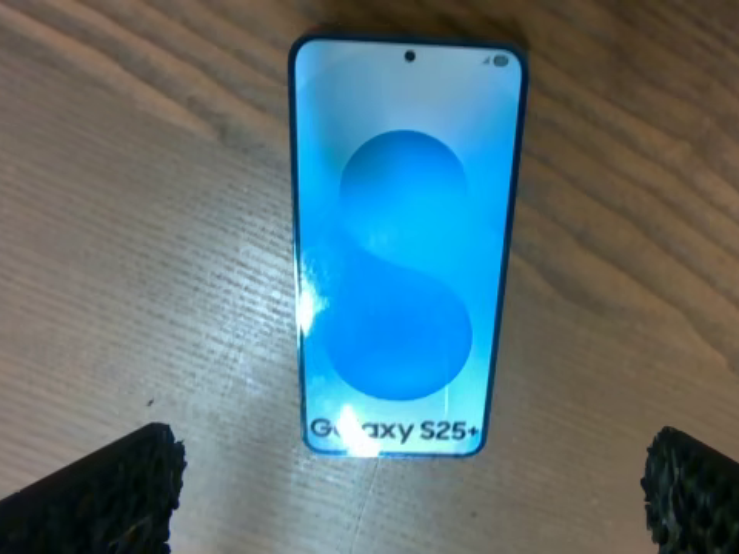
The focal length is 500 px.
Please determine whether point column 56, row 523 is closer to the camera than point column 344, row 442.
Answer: yes
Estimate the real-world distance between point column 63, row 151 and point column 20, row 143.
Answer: 0.5 in
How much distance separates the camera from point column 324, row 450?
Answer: 8.2 in
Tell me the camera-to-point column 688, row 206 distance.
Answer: 6.9 in
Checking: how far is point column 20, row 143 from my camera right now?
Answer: 7.0 in
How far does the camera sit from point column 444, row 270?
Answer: 7.0 in
